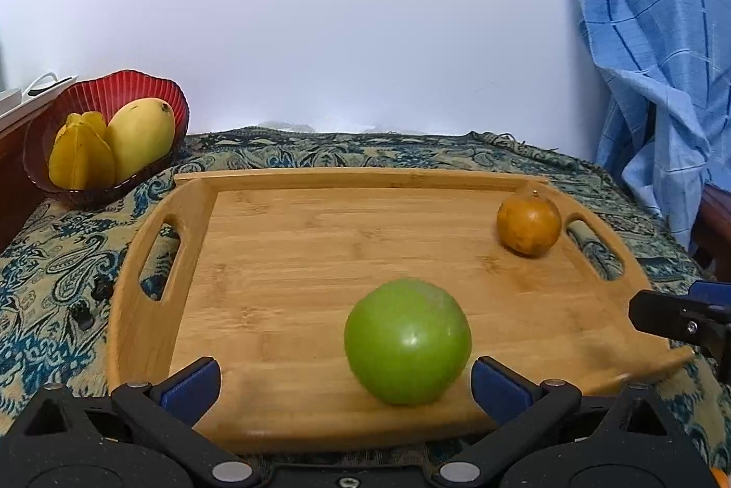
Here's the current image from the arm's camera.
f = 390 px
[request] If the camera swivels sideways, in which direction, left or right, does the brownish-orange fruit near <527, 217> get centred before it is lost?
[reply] right
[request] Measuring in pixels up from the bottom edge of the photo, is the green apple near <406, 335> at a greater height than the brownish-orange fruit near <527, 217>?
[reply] no
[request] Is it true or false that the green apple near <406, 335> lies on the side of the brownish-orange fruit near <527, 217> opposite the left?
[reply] false
